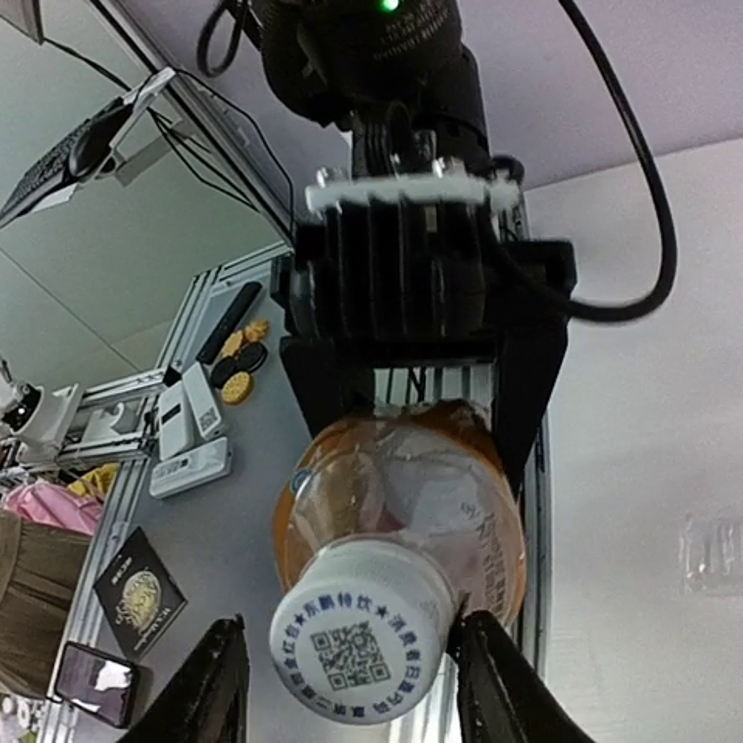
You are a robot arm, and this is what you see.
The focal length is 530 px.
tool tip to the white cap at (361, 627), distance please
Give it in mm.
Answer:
21 mm
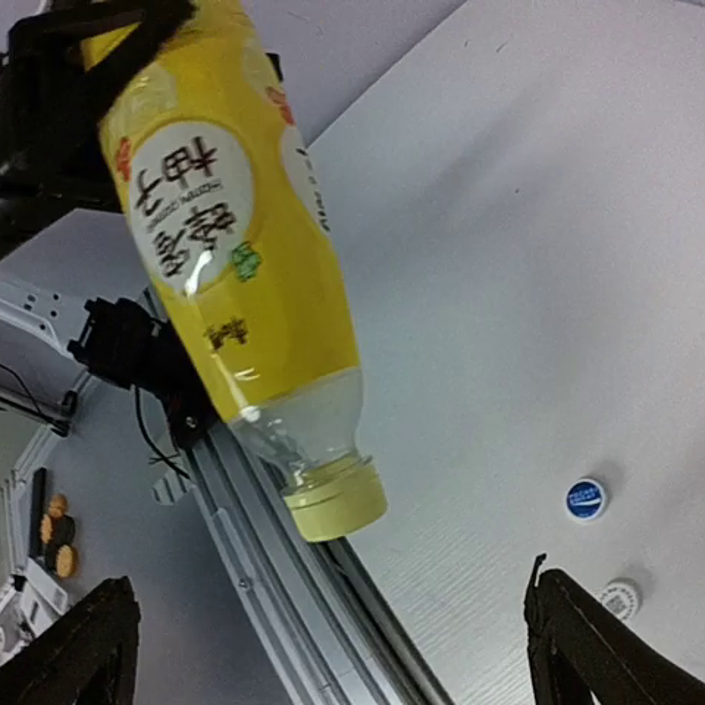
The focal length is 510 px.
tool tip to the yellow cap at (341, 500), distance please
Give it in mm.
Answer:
51 mm
